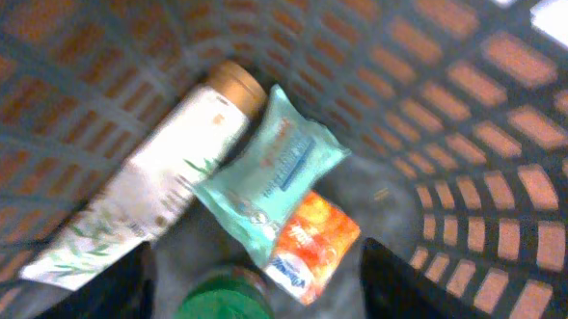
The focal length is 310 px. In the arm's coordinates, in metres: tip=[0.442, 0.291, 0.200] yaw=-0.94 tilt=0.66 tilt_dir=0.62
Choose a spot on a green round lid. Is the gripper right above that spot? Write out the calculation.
Green round lid: at (226, 299)
Where the gripper would land: (256, 229)
Error right in the image ≈ -0.017 m
Error up in the image ≈ -0.036 m
Image right, in the arm's axes = (cos(yaw), sin(yaw)) = (cos(-0.94), sin(-0.94)) = (0.590, -0.808)
Image up, in the arm's axes = (-sin(yaw), cos(yaw)) = (0.808, 0.590)
Move = error right * image right + error up * image up = -0.017 * (0.590, -0.808) + (-0.036) * (0.808, 0.590) = (-0.039, -0.008) m
Target = tip + move = (0.442, 0.291) + (-0.039, -0.008) = (0.403, 0.283) m
Distance to move = sqrt((-0.039)^2 + (-0.008)^2) = 0.040 m
Lined up (within 0.02 m)? 0.040 >= 0.02, so no
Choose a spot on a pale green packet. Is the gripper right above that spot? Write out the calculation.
Pale green packet: at (252, 195)
Where the gripper would land: (256, 229)
Error right in the image ≈ -0.004 m
Error up in the image ≈ 0.024 m
Image right, in the arm's axes = (cos(yaw), sin(yaw)) = (cos(-0.94), sin(-0.94)) = (0.590, -0.808)
Image up, in the arm's axes = (-sin(yaw), cos(yaw)) = (0.808, 0.590)
Move = error right * image right + error up * image up = -0.004 * (0.590, -0.808) + 0.024 * (0.808, 0.590) = (0.017, 0.017) m
Target = tip + move = (0.442, 0.291) + (0.017, 0.017) = (0.459, 0.308) m
Distance to move = sqrt(0.017^2 + 0.017^2) = 0.024 m
Lined up (within 0.02 m)? 0.024 >= 0.02, so no
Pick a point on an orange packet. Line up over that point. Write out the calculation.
Orange packet: at (320, 232)
Where the gripper would land: (256, 229)
Error right in the image ≈ 0.050 m
Error up in the image ≈ -0.003 m
Image right, in the arm's axes = (cos(yaw), sin(yaw)) = (cos(-0.94), sin(-0.94)) = (0.590, -0.808)
Image up, in the arm's axes = (-sin(yaw), cos(yaw)) = (0.808, 0.590)
Move = error right * image right + error up * image up = 0.050 * (0.590, -0.808) + (-0.003) * (0.808, 0.590) = (0.027, -0.042) m
Target = tip + move = (0.442, 0.291) + (0.027, -0.042) = (0.469, 0.249) m
Distance to move = sqrt(0.027^2 + (-0.042)^2) = 0.050 m
Lined up before the move (within 0.02 m)? 0.050 >= 0.02, so no
